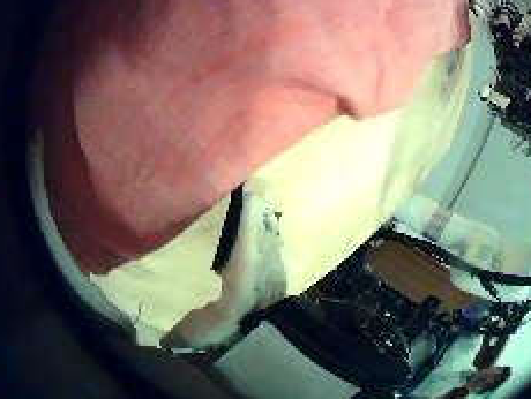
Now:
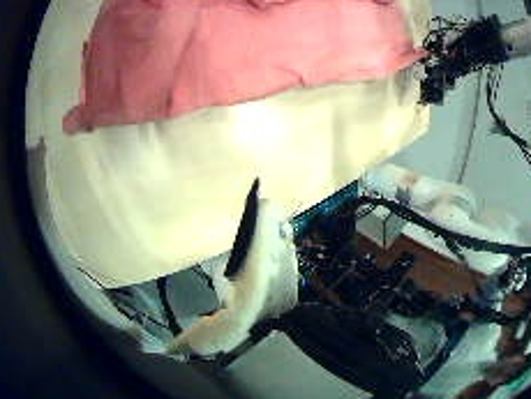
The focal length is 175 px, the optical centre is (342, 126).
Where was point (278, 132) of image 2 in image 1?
[333, 214]
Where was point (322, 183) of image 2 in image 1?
[360, 238]
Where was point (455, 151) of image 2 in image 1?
[461, 163]
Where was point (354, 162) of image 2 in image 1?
[393, 206]
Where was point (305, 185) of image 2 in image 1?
[346, 247]
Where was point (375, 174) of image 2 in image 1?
[403, 207]
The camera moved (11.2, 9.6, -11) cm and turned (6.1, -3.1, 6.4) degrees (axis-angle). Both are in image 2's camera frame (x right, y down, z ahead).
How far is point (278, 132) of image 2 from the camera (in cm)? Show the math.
In image 1: (333, 214)
Lens distortion: small
Without the rotation = (333, 214) rotated by (-6.1, 3.1, -6.4) degrees = (354, 239)
Shift in y = 239 − 132 = 107 px
Pixels from centre = 239 − 126 = 113 px
Depth = (focal length × move down − pixels from centre × move ahead) ÷ shift = (175 × 9.6 − 113 × (-11)) ÷ 107 = (1680 − (-1243)) ÷ 107 = 2923 ÷ 107 = 27.3 cm
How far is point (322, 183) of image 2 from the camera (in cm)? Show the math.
In image 1: (360, 238)
Lens distortion: too large to triangulate
Estimated depth ≈ 35.6 cm
